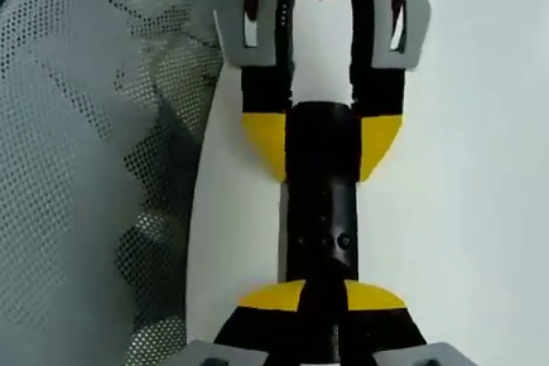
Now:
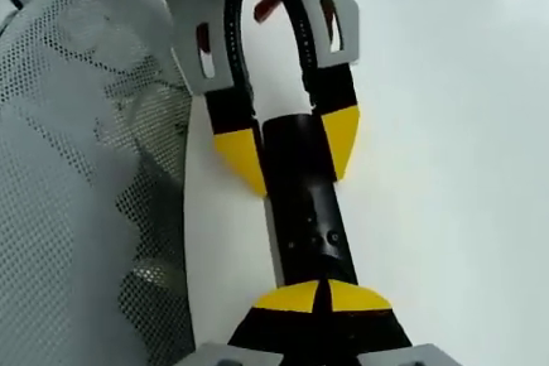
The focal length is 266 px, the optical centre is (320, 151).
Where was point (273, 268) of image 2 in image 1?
[278, 259]
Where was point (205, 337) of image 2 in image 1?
[196, 312]
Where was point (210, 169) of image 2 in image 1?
[230, 141]
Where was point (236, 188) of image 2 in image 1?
[255, 167]
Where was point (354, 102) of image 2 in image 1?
[399, 111]
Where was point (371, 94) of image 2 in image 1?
[411, 95]
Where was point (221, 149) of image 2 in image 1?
[247, 127]
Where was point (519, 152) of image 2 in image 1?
[540, 189]
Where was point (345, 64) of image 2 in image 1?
[401, 69]
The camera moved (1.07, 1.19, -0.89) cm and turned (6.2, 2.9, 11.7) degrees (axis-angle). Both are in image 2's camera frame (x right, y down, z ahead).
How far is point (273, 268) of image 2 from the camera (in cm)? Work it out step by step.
In image 1: (278, 259)
Lens distortion: too large to triangulate
Depth ≈ 14.2 cm
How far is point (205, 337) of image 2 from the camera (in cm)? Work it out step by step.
In image 1: (196, 312)
Lens distortion: too large to triangulate
Depth ≈ 11.7 cm
